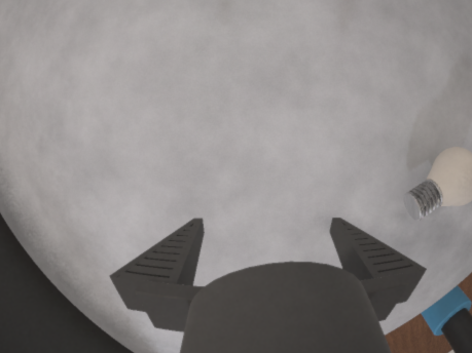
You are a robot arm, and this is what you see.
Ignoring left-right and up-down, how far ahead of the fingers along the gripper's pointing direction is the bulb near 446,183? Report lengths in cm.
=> roughly 2.2 centimetres
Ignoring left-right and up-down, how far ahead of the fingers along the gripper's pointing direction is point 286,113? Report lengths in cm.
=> roughly 6.3 centimetres
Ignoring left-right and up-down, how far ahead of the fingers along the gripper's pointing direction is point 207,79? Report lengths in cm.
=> roughly 6.5 centimetres
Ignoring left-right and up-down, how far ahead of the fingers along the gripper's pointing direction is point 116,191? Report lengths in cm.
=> roughly 5.9 centimetres
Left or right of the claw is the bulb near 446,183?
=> right
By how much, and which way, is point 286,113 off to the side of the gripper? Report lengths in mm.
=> right 16 millimetres
